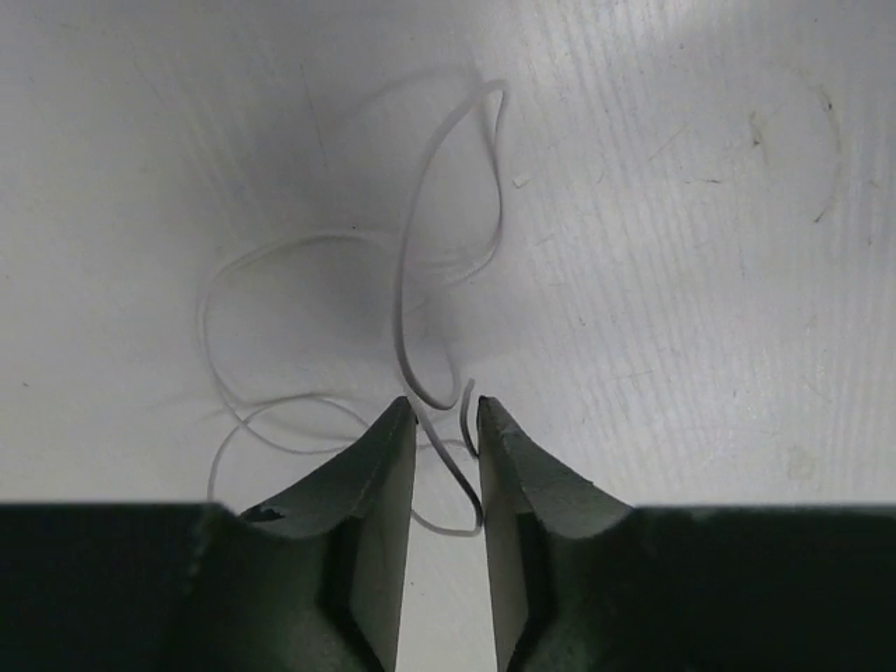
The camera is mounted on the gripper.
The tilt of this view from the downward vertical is 31°.
